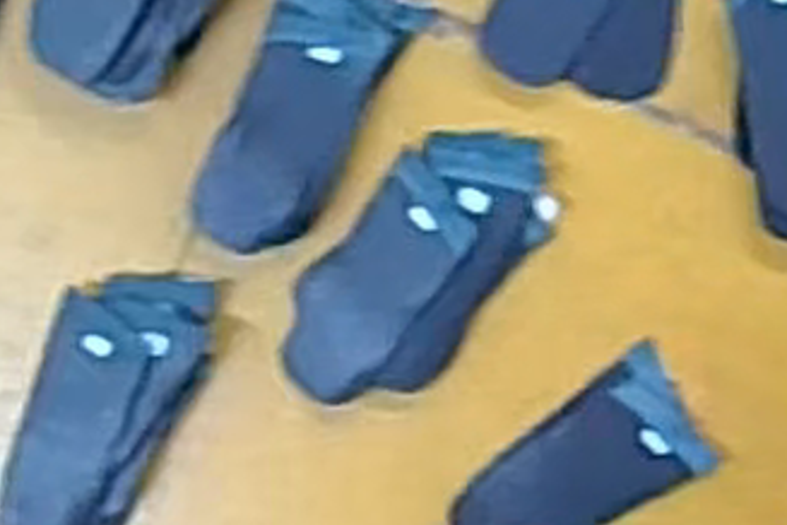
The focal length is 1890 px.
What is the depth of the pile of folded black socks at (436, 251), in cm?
55.4
